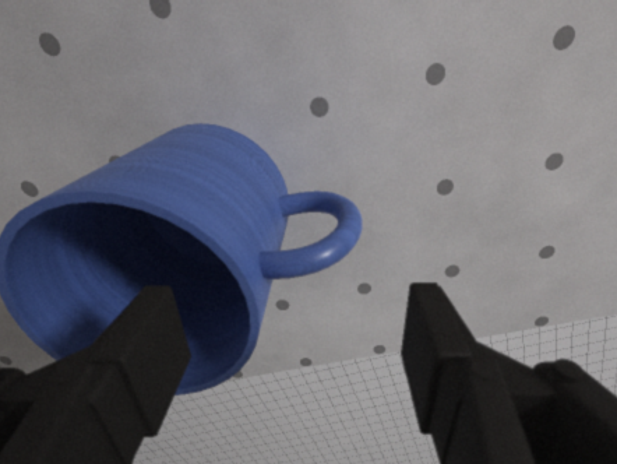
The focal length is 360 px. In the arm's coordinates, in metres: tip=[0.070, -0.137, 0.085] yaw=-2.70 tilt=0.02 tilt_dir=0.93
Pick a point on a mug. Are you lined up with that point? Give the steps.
Mug: at (134, 249)
Going straight down, the gripper lands at: (300, 272)
Offset right in the image ≈ -0.089 m
Offset up in the image ≈ -0.021 m (as if seen from straight overhead; perspective puts the point's pixel above the landing spot)
Image right, in the arm's axes = (cos(yaw), sin(yaw)) = (cos(-2.70), sin(-2.70)) = (-0.904, -0.427)
Image up, in the arm's axes = (-sin(yaw), cos(yaw)) = (0.427, -0.904)
Move = offset right × image right + offset up × image up = -0.089 × (-0.904, -0.427) + (-0.021) × (0.427, -0.904) = (0.071, 0.057) m
Target = tip + move = (0.070, -0.137) + (0.071, 0.057) = (0.141, -0.080) m
Distance to move = √(0.071² + 0.057²) = 0.091 m
Lined up (within 0.02 m)? 0.091 ≥ 0.02, so no
